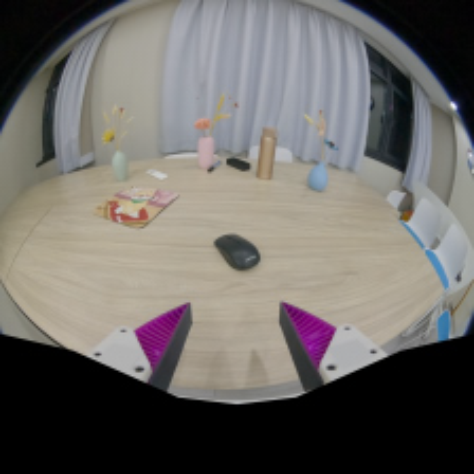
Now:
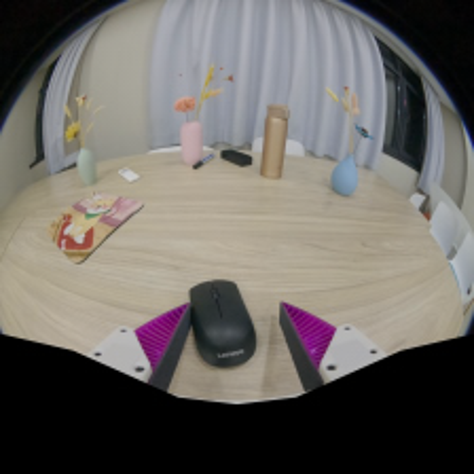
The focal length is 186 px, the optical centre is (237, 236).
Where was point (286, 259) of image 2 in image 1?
[273, 223]
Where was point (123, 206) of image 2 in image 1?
[164, 195]
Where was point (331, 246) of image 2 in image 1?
[301, 219]
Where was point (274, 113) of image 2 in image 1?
[266, 133]
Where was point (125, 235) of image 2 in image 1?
[173, 212]
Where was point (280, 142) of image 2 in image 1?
[271, 155]
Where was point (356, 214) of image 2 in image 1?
[324, 203]
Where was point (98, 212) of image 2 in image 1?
[143, 199]
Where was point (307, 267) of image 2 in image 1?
[286, 228]
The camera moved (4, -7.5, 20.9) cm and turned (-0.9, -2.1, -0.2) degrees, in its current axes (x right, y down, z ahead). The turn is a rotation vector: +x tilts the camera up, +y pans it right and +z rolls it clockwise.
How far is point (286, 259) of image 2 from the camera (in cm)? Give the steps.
Match in image 1: (273, 223)
Lens distortion: small
Without the rotation = (273, 223) rotated by (0.9, 2.1, 0.2) degrees = (280, 220)
Disparity in y = 220 - 259 = -39 px
Pixels from centre = 220 - 236 = -16 px
Depth = (focal length * move down - pixels from centre * move ahead) / disparity = (186 * (-7.5) - (-16) * 20.9) / (-39) = (-1395 - (-334.4)) / (-39) = -1060.6 / (-39) = 27.2 cm
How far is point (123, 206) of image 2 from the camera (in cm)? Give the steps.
Match in image 1: (164, 195)
Lens distortion: too large to triangulate
Depth ~ 35.8 cm
